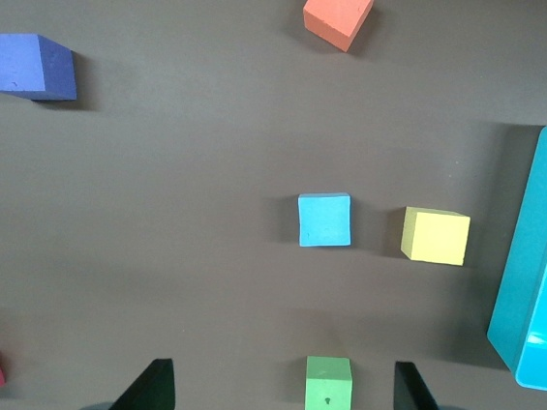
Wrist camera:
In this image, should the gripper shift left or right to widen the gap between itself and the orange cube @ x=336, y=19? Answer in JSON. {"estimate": "left"}
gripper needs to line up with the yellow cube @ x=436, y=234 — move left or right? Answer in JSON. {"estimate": "right"}
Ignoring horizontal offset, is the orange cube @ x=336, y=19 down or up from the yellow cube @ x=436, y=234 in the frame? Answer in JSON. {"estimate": "up"}
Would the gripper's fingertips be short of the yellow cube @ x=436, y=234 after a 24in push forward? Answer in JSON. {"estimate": false}
